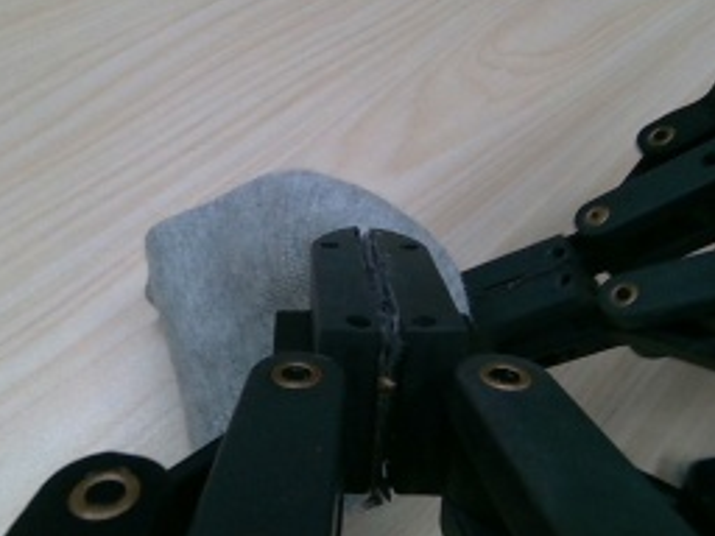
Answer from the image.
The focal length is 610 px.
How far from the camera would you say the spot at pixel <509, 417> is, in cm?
Approximately 6.3 centimeters.
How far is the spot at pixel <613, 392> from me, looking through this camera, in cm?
Approximately 17.6 centimeters.
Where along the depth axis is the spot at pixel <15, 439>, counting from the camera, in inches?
Approximately 6.0 inches.
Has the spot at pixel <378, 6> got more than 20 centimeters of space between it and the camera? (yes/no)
Yes.
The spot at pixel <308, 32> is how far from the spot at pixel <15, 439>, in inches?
Approximately 7.7 inches.
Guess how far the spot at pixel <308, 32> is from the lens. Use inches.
Approximately 10.3 inches.
